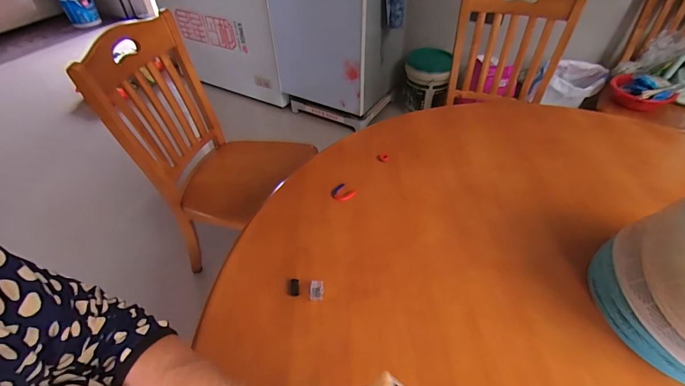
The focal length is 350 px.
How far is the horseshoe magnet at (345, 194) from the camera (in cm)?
71.6
